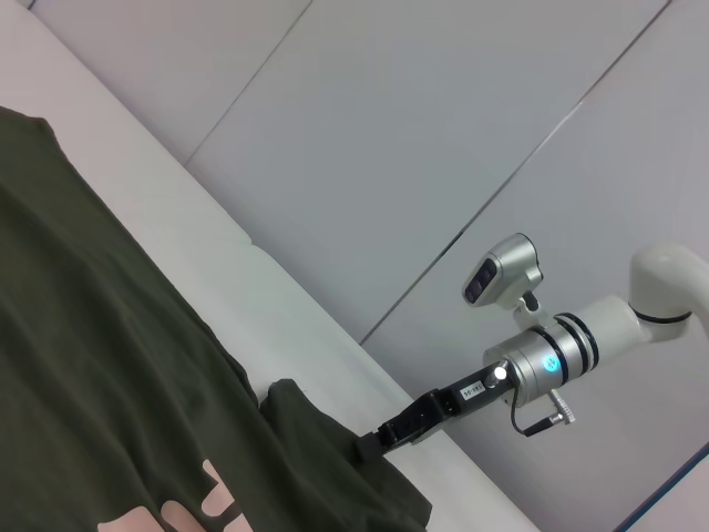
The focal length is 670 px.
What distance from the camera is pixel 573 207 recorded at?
2.778 feet

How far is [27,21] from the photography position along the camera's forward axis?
103.2 centimetres

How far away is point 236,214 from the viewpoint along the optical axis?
3.249ft

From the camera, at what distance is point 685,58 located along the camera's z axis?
81.3 cm

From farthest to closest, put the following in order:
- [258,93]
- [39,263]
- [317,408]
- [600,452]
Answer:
1. [258,93]
2. [600,452]
3. [317,408]
4. [39,263]

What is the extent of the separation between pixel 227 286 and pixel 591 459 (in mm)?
489

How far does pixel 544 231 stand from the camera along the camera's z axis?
2.810 ft

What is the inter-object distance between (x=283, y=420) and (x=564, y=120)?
55.9cm

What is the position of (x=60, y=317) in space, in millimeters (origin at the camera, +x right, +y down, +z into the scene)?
(-185, 30, 438)

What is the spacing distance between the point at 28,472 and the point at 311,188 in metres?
0.680

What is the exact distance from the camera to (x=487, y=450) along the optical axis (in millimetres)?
870

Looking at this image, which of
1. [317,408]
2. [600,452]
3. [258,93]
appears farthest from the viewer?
[258,93]

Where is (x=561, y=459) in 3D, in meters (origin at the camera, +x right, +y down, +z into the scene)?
(0.264, 0.234, 0.843)

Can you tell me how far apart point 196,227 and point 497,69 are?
1.428ft

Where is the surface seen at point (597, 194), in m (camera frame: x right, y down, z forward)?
(0.308, -0.094, 0.839)

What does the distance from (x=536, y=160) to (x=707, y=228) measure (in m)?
0.213

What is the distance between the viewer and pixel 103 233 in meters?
0.590

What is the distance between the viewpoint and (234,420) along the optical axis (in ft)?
1.582

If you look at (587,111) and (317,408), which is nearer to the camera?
(317,408)

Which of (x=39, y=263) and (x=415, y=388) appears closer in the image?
(x=39, y=263)

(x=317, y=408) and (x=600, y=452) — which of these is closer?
(x=317, y=408)

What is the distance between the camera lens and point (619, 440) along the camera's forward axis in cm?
82.3

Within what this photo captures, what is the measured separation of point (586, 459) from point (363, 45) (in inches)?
24.16
